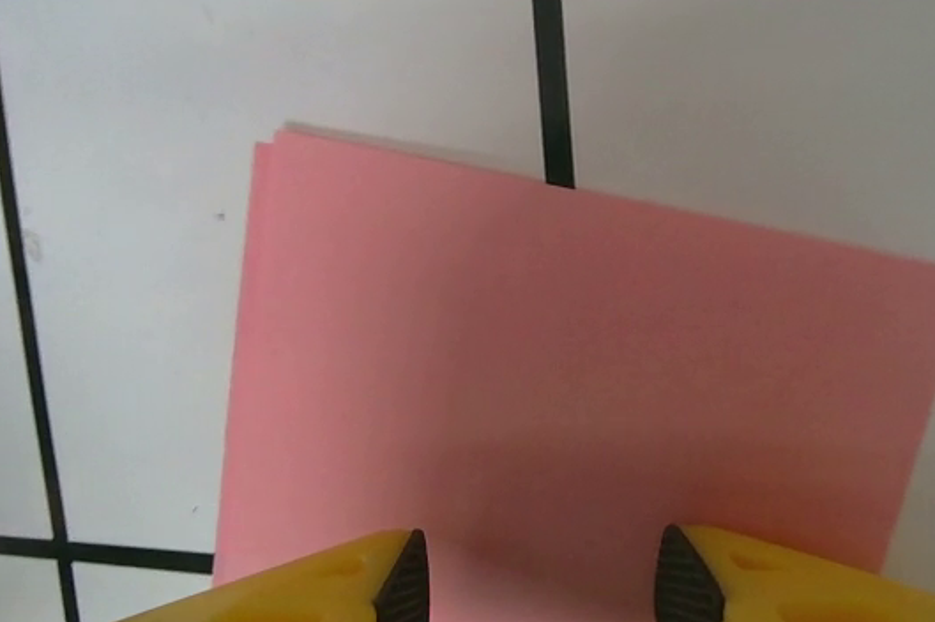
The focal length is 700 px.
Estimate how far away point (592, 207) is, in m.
0.091
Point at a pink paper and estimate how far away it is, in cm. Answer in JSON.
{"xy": [538, 373], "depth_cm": 9.6}
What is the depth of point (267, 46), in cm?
10.2
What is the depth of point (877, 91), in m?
0.079
